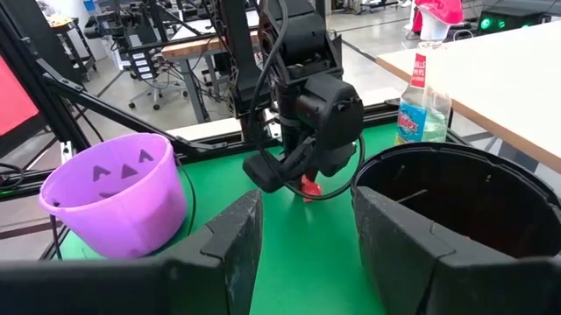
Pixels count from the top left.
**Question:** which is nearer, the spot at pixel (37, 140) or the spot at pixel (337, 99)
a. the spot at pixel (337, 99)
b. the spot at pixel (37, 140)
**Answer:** a

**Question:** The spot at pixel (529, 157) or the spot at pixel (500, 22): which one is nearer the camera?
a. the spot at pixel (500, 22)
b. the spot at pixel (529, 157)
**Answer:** b

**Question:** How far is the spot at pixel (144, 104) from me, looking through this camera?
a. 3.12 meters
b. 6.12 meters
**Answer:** a

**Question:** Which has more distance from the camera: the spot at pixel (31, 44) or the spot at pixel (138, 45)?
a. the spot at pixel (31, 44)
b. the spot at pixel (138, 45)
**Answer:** b

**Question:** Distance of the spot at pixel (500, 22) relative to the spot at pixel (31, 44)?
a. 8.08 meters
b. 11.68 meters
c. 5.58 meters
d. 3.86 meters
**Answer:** d

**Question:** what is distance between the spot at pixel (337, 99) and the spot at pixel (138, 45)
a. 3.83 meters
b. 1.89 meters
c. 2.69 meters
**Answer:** b

